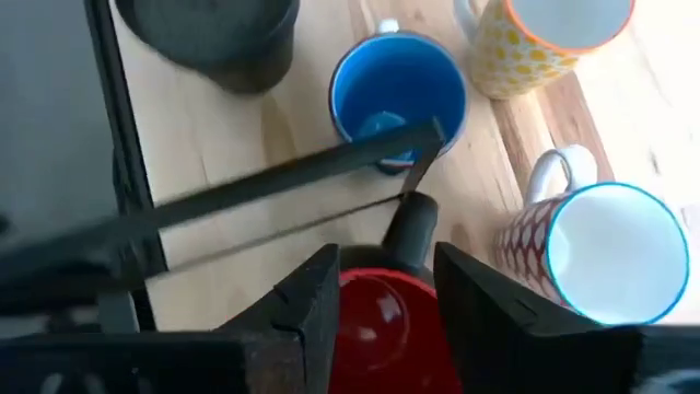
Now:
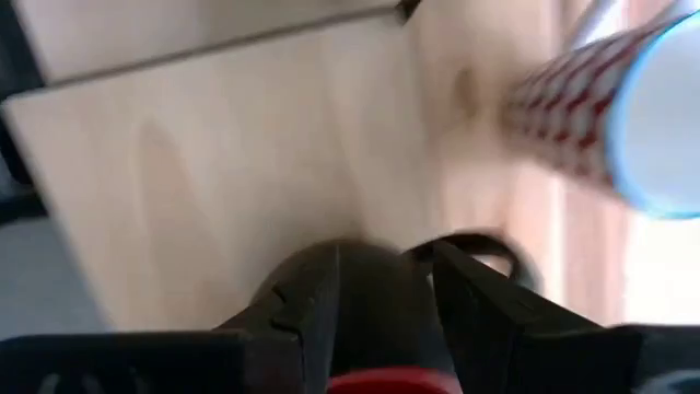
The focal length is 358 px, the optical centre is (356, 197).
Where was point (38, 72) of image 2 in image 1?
[160, 262]
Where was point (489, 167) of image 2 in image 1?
hidden
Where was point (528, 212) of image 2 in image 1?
hidden
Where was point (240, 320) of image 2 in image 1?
on the gripper
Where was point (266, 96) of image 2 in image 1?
hidden
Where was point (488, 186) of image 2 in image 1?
hidden
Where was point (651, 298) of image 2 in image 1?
out of view
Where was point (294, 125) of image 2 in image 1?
hidden
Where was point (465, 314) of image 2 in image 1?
on the gripper
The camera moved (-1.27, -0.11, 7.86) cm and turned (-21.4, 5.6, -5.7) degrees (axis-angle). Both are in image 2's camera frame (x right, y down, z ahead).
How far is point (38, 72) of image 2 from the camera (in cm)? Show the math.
In image 1: (160, 262)
Lens distortion: small
With the camera's turn undone = (160, 262) rotated by (21.4, -5.6, 5.7) degrees = (110, 103)
Parallax in x = 110 - 38 = 72 px
Pixels from centre = 110 - 356 = -246 px
Depth = (focal length * move right - pixels from centre * move ahead) / parallax = (358 * (-1.27) - (-246) * 7.86) / 72 = (-454.66 - (-1933.56)) / 72 = 1478.9 / 72 = 20.5 cm
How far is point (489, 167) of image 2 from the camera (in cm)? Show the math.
In image 1: hidden, so can't triangulate
Depth: about 25.0 cm
